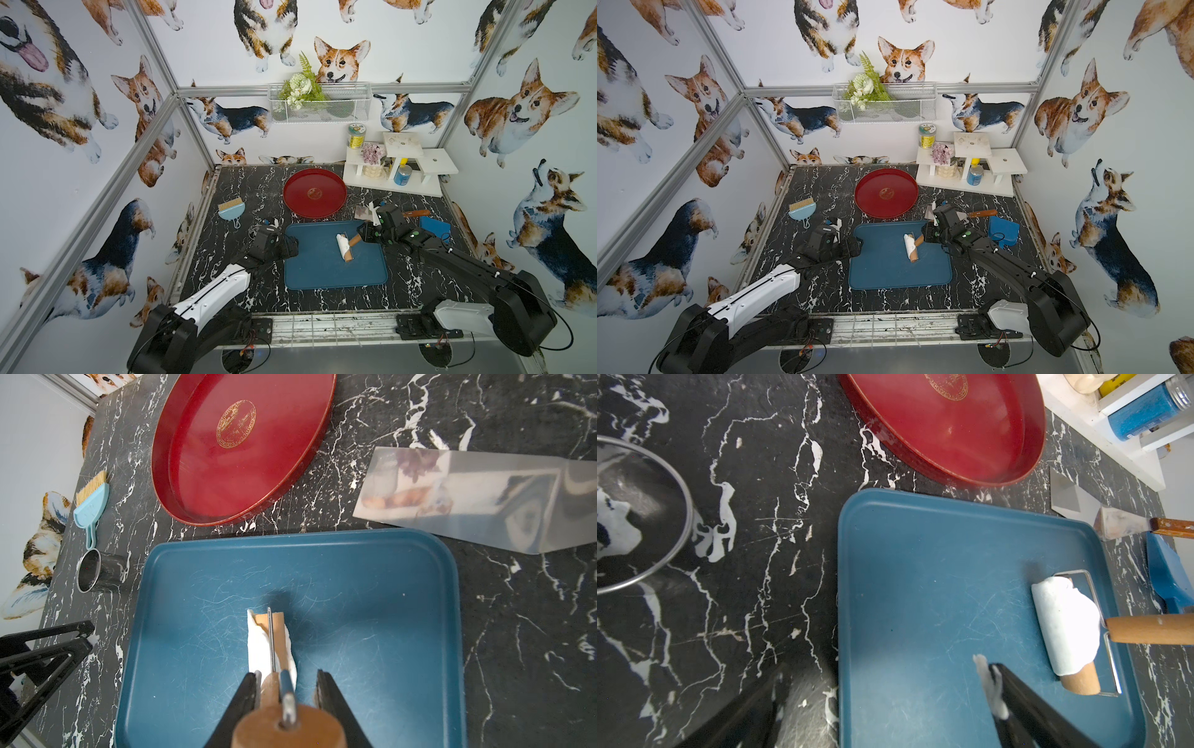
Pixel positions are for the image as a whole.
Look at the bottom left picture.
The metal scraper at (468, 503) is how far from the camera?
16.6 centimetres

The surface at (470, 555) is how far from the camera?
15.9 centimetres

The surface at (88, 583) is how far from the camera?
35.6 centimetres

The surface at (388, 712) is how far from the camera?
16.0 centimetres

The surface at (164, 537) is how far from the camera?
31.7 centimetres

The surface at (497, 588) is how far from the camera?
15.0 centimetres

